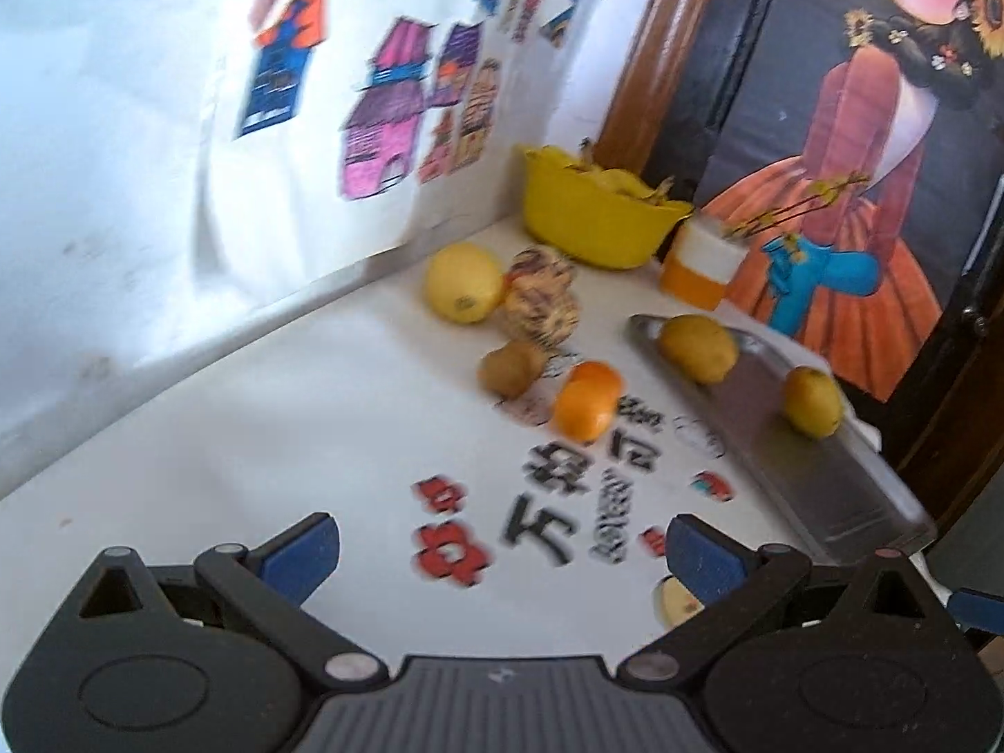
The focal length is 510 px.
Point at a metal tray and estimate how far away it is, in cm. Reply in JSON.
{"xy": [834, 490], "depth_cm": 33.5}
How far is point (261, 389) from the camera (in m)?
0.211
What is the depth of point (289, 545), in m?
0.106
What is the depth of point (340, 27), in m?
0.182
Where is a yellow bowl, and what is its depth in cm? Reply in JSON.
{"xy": [603, 228], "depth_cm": 51.4}
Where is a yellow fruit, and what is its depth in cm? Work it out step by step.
Location: (465, 275)
Opposite edges: (463, 242), (463, 322)
Apparent size = 322 − 242 = 80 px
Actual size ≈ 5.5 cm
Depth = focal length × actual size ÷ apparent size = 510 × 5.5 ÷ 80 = 35.1 cm
